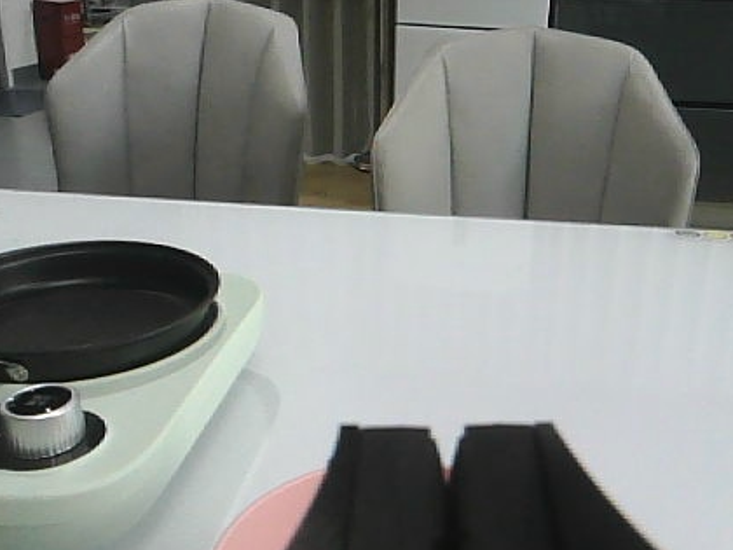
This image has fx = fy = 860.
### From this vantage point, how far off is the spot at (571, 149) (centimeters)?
130.6 cm

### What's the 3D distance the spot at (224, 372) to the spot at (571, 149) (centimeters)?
94.0 cm

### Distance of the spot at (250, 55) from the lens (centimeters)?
161.1 cm

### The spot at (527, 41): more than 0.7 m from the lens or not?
Yes

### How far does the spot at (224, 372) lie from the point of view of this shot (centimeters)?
49.0 cm

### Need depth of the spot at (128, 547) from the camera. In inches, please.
16.6 in

